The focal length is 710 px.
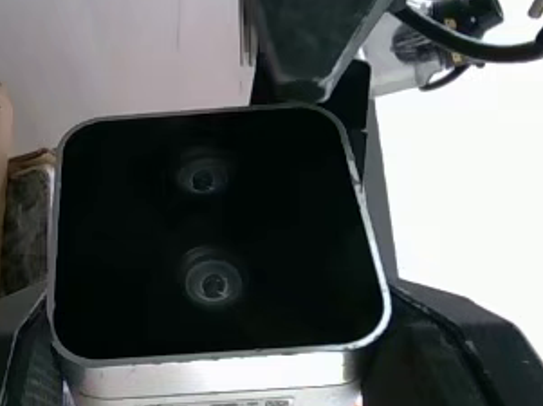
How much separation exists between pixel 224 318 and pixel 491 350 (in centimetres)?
2.9

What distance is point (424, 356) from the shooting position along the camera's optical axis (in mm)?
77

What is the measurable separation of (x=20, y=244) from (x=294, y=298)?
102mm

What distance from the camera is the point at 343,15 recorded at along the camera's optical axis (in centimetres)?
8.7

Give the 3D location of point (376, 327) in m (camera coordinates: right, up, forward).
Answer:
(0.012, -0.015, 0.086)

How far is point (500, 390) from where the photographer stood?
2.75 inches

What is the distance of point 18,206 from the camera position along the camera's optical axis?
0.171 m

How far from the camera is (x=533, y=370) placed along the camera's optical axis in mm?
74

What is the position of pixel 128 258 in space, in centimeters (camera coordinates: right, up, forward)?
(-1.8, -0.7, 9.0)

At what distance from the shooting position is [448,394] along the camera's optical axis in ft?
0.233

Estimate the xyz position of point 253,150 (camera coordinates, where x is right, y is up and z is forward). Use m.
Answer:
(-0.003, 0.007, 0.103)

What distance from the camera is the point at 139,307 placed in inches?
3.37

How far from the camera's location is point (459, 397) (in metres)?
0.070

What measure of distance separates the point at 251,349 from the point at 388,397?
17mm

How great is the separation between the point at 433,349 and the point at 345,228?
0.074ft

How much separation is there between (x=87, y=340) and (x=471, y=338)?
0.043 meters

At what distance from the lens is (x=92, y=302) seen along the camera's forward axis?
8.6 centimetres
